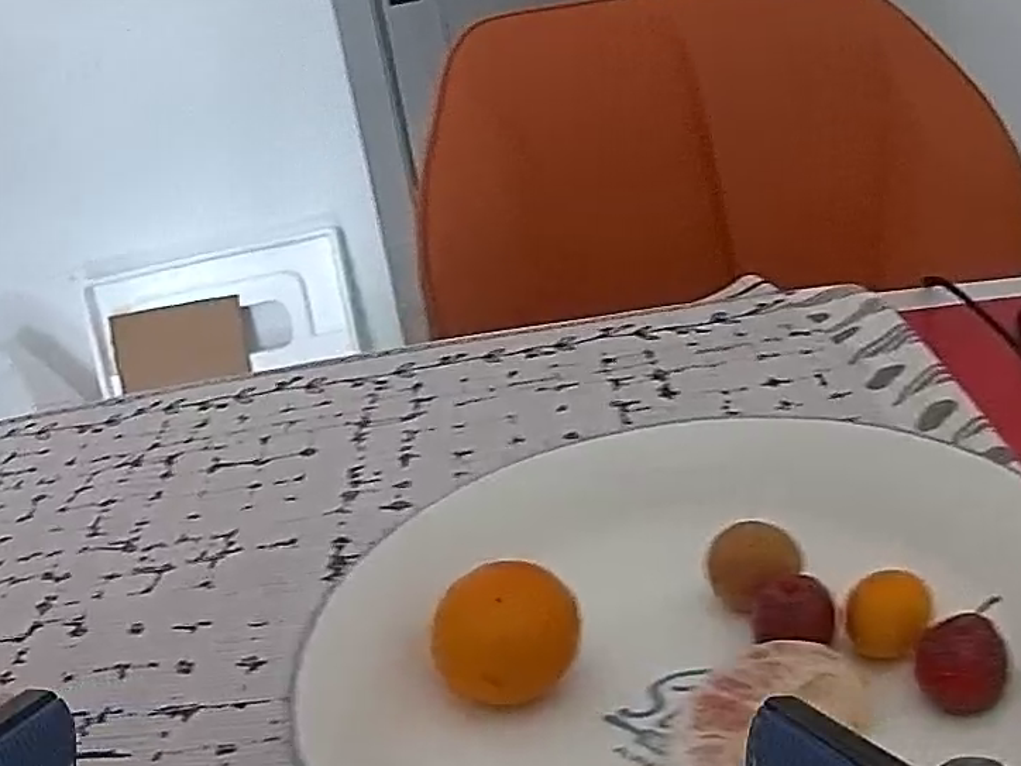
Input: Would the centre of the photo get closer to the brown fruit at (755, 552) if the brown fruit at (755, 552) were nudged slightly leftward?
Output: yes
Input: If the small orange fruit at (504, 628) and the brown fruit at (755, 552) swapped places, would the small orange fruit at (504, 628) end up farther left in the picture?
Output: no
